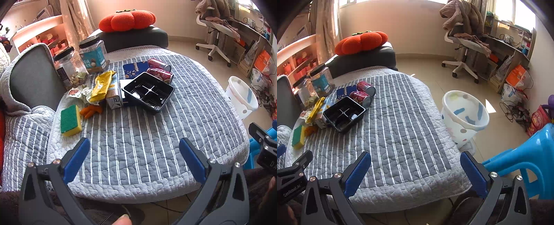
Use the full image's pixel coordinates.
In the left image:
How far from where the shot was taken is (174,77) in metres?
0.371

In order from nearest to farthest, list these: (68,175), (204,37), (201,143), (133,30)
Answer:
(68,175), (201,143), (133,30), (204,37)

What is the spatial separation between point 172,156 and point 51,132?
339 mm

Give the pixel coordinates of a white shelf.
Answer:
(36, 33)

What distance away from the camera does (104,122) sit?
0.282 m

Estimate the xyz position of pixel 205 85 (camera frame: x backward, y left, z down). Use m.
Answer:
(-0.327, -0.271, -0.086)

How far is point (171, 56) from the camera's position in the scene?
1.514 feet

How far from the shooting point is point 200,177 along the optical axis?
59mm

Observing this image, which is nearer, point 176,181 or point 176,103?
point 176,181

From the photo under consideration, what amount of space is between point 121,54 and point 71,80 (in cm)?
29.2

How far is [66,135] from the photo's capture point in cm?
25.1

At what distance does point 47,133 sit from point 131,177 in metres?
0.259

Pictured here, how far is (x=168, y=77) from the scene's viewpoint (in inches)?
11.91

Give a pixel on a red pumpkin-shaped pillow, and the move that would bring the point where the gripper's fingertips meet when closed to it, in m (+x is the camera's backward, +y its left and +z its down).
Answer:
(127,21), offset (-0.279, 0.033, -0.488)

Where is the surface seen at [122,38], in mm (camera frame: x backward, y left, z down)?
(-519, 64, -412)

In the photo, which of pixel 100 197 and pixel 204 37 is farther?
pixel 204 37

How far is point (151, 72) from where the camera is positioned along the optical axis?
330 millimetres

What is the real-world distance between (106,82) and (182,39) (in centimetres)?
174.4

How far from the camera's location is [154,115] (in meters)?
0.280
